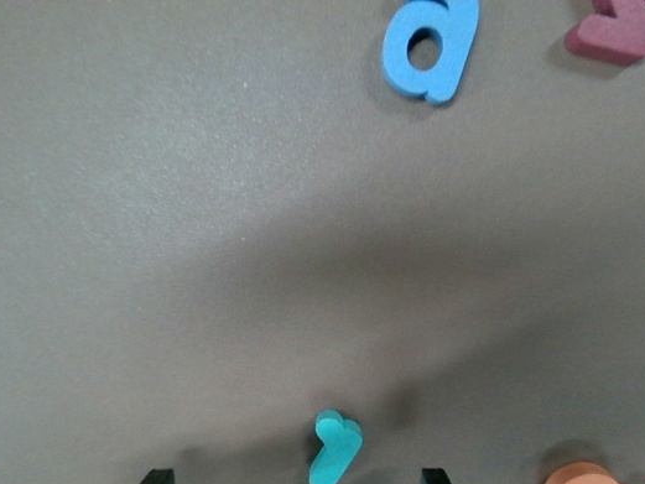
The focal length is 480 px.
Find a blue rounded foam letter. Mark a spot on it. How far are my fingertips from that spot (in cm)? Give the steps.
Where the fingertips would meet: at (298, 483), depth: about 16.4 cm
Blue rounded foam letter: at (450, 21), depth: about 13.1 cm
Ahead = object depth - fingertip depth = 13.1 - 16.4 = -3.3 cm
Right of the fingertips: about 4.4 cm
Down from the fingertips: about -13.9 cm
Straight-line distance = sqrt(ahead^2 + right^2 + down^2) = sqrt((-3.3)^2 + 4.4^2 + (-13.9)^2) = 14.9 cm
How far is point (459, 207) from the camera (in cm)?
15.0
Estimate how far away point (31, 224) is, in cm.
15.1
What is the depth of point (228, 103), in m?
0.144
